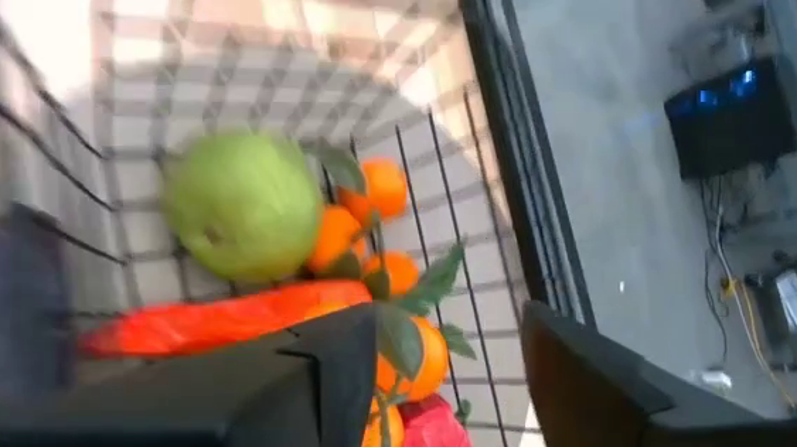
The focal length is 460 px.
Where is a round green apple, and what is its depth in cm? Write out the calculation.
Pixel: (242, 197)
Edges: (242, 132), (242, 280)
Size in pixels = 280 - 132 = 148 px
Physical size ~ 7.0 cm
Distance from the camera = focal length * physical size / size in pixels = 460 * 7.0 / 148 = 21.8 cm
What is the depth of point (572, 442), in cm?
7.7
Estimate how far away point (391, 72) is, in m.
0.357
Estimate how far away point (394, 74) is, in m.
0.358
